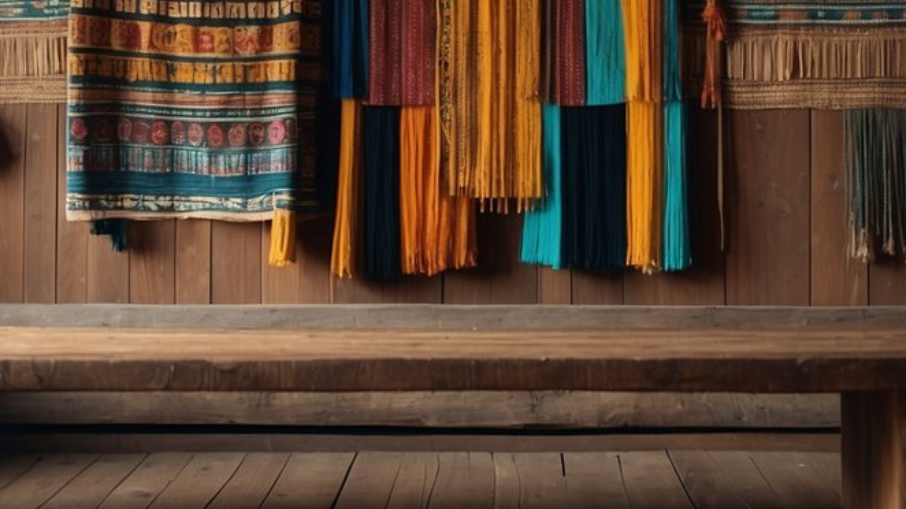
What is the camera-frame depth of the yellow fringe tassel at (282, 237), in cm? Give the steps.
Edge pixels: (284, 209), (280, 267)
Physical size across the line of sight ≈ 17.8 cm
Size in the image = √((284 - 280)² + (267 - 209)²) = 58 px
Focal length ≈ 1310 px
Depth = focal length × physical size / size in the image = 1310 × 17.8 / 58 = 402.0 cm
